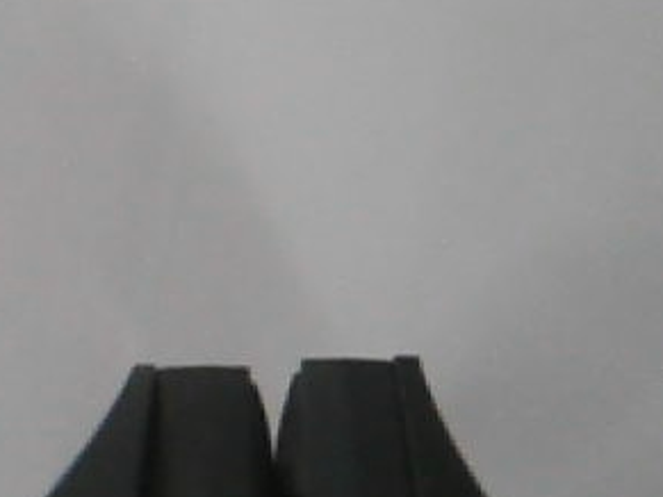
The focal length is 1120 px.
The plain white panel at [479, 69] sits 47 cm from the camera.
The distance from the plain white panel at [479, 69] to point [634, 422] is 16 cm.
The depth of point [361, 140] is 52 cm.
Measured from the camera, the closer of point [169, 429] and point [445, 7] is point [169, 429].
